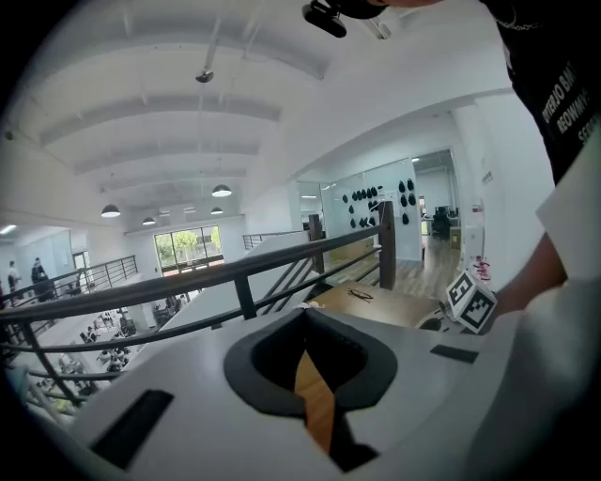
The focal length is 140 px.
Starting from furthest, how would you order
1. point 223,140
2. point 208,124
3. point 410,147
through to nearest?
point 223,140
point 208,124
point 410,147

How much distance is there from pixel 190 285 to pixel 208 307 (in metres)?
1.680

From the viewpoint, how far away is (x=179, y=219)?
14.683 feet

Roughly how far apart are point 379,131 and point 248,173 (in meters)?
4.661

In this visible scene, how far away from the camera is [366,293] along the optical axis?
677 millimetres

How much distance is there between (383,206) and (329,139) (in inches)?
51.82

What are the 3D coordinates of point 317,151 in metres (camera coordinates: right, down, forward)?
(0.271, -1.450, 2.121)

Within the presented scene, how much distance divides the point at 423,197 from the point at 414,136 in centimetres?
481.6

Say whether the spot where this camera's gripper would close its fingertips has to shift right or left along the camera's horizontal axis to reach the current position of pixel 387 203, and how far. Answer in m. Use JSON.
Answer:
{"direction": "right", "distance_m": 0.994}

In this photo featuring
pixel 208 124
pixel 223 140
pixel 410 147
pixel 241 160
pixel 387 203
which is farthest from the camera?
pixel 241 160

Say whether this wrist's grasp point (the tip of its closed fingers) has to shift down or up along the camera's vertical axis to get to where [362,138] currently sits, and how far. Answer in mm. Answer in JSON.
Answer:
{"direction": "up", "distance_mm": 1412}

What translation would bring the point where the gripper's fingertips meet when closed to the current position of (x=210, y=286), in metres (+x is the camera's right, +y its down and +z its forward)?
(-0.378, 0.138, 0.398)

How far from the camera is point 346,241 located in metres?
1.010

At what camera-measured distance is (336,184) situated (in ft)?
13.951

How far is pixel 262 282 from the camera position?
209.7 centimetres

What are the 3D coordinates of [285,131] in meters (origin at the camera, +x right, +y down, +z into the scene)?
(-0.336, -2.336, 2.647)

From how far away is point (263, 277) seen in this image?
211.1 centimetres

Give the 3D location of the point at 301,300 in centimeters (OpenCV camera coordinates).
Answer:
(0.9, 110.7, 245.5)

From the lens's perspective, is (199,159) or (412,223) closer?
(412,223)

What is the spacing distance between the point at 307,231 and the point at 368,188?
2.183 m

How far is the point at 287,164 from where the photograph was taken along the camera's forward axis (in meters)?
2.858

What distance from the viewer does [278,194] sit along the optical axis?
12.464ft

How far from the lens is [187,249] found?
16.828 ft

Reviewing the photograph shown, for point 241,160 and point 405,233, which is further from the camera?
point 241,160

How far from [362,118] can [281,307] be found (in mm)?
3002

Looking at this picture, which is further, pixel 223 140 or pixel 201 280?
pixel 223 140

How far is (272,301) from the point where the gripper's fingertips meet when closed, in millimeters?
639
